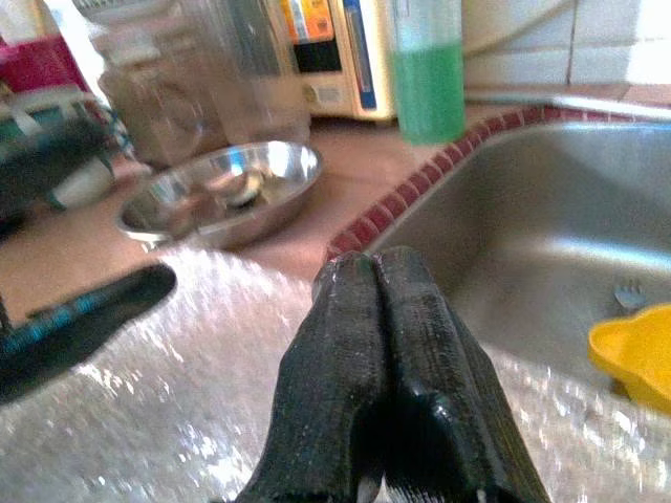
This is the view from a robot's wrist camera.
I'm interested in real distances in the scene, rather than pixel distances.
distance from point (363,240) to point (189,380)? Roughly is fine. about 15 cm
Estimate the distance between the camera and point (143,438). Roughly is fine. about 16 cm
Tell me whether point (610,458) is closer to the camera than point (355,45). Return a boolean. true
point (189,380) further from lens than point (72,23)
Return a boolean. false
